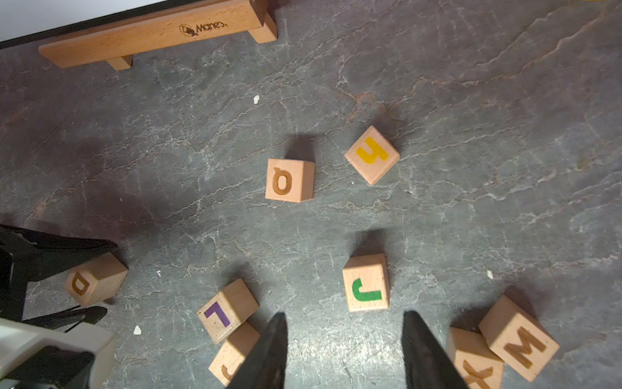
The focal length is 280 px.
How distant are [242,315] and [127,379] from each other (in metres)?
0.165

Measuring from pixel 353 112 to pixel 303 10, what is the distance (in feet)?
0.313

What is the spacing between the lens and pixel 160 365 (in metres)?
0.302

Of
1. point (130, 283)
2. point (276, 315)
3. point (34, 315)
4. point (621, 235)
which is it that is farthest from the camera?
point (34, 315)

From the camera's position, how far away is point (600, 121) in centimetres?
17.3

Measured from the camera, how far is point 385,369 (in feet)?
0.763

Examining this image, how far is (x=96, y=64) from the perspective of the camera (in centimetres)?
31.1

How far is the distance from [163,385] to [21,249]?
0.545ft

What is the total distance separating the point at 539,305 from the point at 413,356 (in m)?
0.180

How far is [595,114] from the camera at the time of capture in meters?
0.174

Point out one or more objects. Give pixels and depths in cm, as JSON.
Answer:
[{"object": "wooden stand", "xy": [158, 30], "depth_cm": 21.6}]

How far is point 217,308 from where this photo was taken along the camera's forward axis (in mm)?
243

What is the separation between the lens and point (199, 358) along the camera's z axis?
0.945 ft

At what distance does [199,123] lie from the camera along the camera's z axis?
275mm

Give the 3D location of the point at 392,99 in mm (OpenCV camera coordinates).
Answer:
(67, -72, 218)

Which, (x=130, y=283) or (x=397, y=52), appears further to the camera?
(x=130, y=283)

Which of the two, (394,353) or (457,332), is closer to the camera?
(457,332)

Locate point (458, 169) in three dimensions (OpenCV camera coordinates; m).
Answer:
(0.114, -0.018, 0.205)
